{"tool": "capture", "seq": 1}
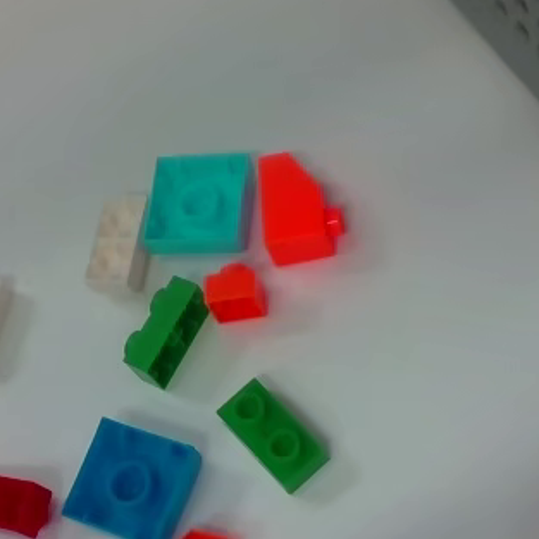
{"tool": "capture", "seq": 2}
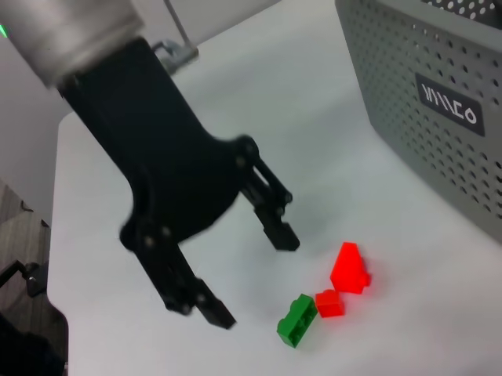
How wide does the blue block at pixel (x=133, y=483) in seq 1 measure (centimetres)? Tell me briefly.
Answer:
Close to 3.4 centimetres.
